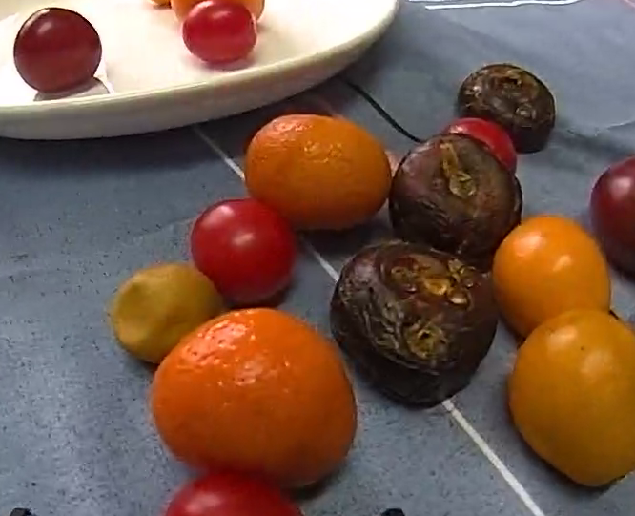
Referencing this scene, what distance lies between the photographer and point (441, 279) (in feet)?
0.48

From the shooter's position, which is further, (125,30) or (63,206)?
(125,30)

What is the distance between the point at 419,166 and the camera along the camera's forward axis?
177 mm

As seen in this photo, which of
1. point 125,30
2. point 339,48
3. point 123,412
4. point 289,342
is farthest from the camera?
point 125,30

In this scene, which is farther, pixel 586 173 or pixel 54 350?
pixel 586 173

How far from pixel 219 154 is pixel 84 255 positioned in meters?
0.07

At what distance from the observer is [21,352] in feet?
0.48

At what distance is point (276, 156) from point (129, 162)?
0.07m

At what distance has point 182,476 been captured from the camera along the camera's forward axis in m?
0.12

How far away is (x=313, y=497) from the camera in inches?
4.91

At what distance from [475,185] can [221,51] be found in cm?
12.9

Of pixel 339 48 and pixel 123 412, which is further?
pixel 339 48

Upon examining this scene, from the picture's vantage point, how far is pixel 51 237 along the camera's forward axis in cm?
18.0

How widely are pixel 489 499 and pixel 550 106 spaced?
0.17 metres

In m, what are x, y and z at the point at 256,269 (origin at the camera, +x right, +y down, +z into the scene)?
(-0.016, 0.003, 0.156)

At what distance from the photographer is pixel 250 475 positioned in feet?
0.35

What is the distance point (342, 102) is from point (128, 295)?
0.14 metres

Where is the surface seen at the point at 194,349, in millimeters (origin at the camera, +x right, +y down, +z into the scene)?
(-23, 17, 110)

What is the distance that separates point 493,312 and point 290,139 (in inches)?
2.85

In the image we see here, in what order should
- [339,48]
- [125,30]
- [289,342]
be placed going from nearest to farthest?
1. [289,342]
2. [339,48]
3. [125,30]

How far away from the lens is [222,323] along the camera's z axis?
11.4 centimetres

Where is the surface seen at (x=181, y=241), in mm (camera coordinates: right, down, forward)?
(-43, -6, 183)

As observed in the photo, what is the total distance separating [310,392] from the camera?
11.0 cm
